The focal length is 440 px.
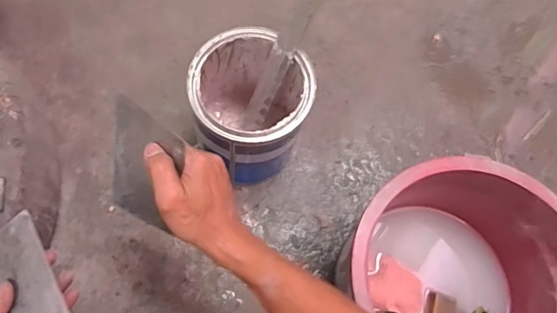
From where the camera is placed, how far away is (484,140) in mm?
826

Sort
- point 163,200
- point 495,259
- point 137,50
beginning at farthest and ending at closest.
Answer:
point 137,50 → point 495,259 → point 163,200

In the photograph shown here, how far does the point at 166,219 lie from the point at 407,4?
2.375 ft

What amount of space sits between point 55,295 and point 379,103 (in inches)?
24.71

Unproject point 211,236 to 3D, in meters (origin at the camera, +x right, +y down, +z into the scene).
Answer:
(-0.063, 0.074, 0.405)

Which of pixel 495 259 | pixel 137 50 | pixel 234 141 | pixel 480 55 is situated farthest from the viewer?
pixel 480 55

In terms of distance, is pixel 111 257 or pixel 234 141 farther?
pixel 111 257

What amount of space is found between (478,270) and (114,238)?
54.3 cm

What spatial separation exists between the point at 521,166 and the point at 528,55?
21.7cm

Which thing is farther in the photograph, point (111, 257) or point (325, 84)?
point (325, 84)

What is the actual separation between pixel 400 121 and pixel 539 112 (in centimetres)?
24.8

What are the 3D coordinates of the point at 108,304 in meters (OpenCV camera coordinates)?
(-0.266, 0.231, 0.670)

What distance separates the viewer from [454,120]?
2.730ft

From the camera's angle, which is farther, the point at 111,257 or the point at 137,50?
the point at 137,50

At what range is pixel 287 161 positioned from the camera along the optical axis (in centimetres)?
76.7

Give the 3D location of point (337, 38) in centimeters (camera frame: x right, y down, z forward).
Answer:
(10.8, -22.8, 87.0)

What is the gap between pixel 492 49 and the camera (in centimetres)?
88.6

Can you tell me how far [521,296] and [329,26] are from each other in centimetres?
54.1

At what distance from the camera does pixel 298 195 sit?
2.464 feet

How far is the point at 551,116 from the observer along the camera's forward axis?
2.814ft

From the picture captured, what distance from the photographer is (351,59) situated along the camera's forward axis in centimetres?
85.9

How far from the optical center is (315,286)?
42.1 centimetres

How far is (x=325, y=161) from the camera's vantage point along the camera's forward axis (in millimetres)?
776
